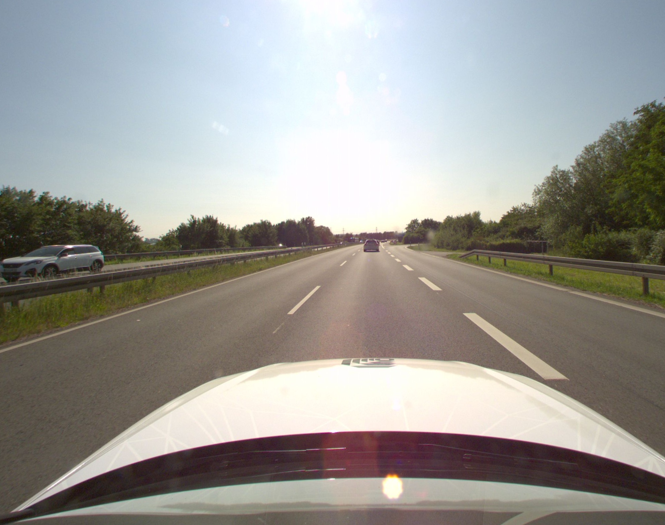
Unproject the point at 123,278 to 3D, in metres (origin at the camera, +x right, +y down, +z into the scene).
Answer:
(-5.53, 0.38, 9.27)

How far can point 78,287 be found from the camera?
25.8 ft

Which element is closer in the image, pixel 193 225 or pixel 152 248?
pixel 152 248

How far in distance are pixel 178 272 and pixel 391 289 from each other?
731 cm

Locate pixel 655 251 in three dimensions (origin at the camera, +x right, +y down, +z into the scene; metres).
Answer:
(16.82, -0.53, 15.17)

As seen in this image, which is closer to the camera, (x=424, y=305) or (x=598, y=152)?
(x=424, y=305)

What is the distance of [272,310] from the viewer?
7.23 m

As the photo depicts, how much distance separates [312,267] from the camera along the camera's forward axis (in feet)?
58.1

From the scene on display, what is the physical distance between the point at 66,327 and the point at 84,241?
2599 cm

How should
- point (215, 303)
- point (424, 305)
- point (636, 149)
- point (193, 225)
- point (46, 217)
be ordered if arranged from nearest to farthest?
point (424, 305) → point (215, 303) → point (636, 149) → point (46, 217) → point (193, 225)

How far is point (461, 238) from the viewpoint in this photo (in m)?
48.3

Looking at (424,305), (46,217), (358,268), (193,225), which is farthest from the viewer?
(193,225)

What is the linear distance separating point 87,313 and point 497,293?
9.75 meters

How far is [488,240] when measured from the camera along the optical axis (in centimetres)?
4309

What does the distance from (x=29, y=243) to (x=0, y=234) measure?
9.20ft

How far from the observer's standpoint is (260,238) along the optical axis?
76918 millimetres

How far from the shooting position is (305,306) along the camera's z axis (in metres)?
7.55

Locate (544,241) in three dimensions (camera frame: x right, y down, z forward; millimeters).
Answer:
(24873, -2386, 35368)

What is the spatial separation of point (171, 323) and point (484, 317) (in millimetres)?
5911

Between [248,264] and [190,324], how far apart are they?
461 inches

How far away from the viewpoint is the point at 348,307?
720cm

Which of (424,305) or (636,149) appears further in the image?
(636,149)

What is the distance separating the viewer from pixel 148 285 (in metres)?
10.2
